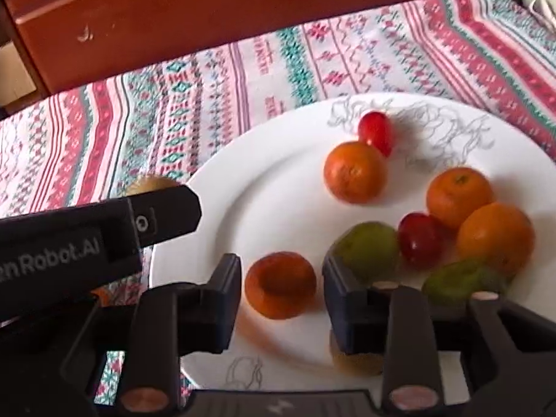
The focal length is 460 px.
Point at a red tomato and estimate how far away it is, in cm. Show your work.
Location: (375, 128)
Endpoints: (360, 119), (393, 141)
Size in pixels = √((393 - 360)² + (141 - 119)²) = 40 px
Real size ≈ 2.2 cm
Distance = focal length · real size / size in pixels = 460 · 2.2 / 40 = 25.3 cm
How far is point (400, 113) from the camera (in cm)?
26.4
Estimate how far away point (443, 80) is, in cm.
30.0
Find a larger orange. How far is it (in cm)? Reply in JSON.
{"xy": [498, 231], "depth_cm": 16.1}
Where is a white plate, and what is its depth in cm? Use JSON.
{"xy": [266, 200], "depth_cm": 24.6}
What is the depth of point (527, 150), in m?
0.21
